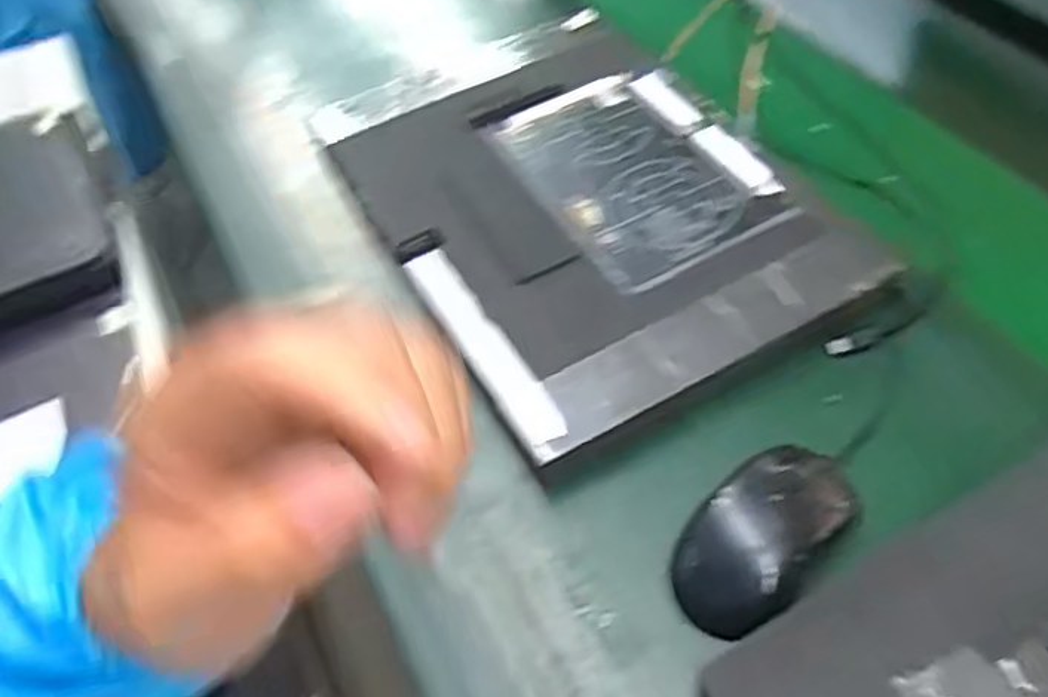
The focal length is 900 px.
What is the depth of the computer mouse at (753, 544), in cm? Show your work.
Edges: (825, 455), (694, 627)
True size ≈ 10.9 cm
Apparent size = √((825 - 694)² + (627 - 455)²) = 216 px
Depth = focal length · true size / apparent size = 900 · 10.9 / 216 = 45.4 cm
